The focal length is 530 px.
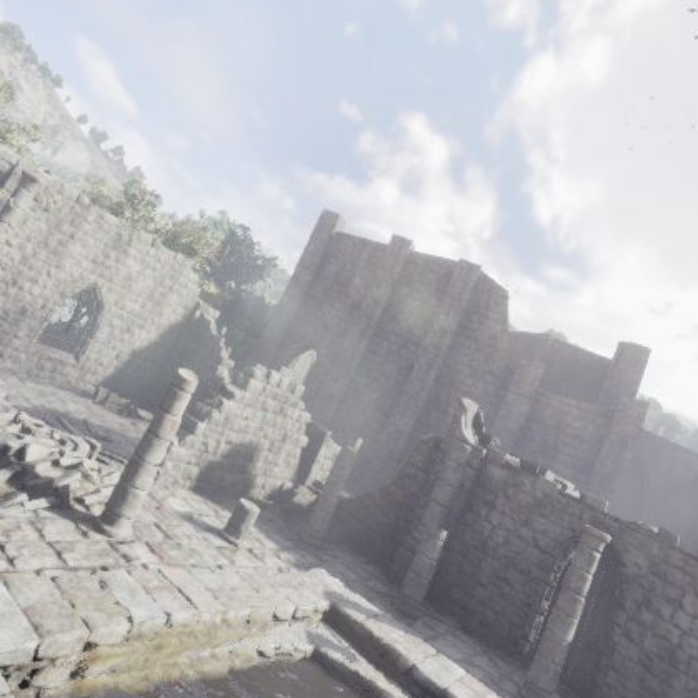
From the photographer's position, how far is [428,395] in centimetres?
2914

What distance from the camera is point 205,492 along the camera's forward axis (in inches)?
643

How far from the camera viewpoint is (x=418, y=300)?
3036cm

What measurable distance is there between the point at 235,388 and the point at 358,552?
6721 millimetres

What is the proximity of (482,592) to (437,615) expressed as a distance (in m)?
1.51

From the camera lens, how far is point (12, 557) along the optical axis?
847cm

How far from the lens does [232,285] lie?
37413 mm

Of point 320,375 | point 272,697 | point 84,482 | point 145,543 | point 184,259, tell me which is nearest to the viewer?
point 272,697

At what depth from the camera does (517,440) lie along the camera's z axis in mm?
27466

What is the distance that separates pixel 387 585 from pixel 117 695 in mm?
9819

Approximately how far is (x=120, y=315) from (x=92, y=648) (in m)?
17.7

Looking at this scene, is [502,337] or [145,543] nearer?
[145,543]

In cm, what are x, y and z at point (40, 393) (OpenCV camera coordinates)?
(-1054, 148, 1863)

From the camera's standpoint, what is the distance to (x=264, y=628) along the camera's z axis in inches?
403

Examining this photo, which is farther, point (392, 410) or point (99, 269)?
point (392, 410)

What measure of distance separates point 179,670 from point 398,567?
931cm

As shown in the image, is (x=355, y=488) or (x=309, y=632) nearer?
(x=309, y=632)

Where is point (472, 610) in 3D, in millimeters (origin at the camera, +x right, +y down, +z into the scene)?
(3542, 7402, 15828)

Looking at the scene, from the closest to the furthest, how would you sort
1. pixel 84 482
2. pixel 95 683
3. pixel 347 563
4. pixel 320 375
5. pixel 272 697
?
1. pixel 95 683
2. pixel 272 697
3. pixel 84 482
4. pixel 347 563
5. pixel 320 375

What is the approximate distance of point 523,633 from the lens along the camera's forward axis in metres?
14.9

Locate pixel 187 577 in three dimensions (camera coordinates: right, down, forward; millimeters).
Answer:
(-2787, 3916, 9640)

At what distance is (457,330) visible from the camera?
29.4 meters

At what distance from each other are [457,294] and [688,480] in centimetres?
1936
